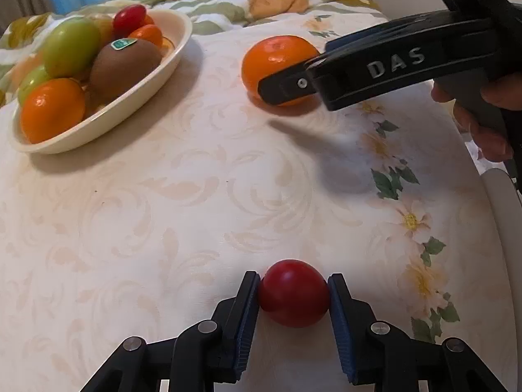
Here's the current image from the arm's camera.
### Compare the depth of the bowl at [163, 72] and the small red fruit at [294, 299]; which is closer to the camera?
small red fruit

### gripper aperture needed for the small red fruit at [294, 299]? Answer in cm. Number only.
3.3

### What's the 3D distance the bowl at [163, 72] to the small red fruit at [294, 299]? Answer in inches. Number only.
6.9

